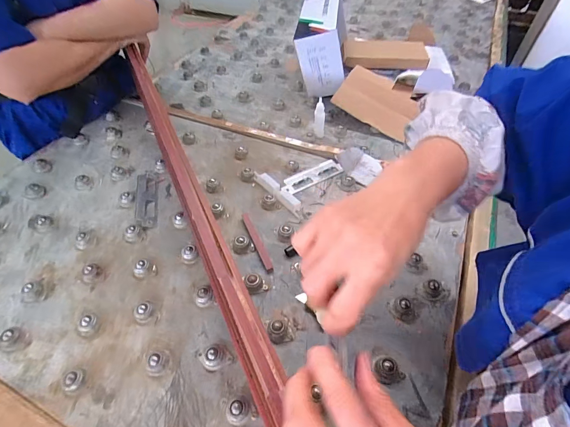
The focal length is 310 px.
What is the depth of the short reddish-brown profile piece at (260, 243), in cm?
50.2
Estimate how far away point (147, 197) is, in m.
0.568
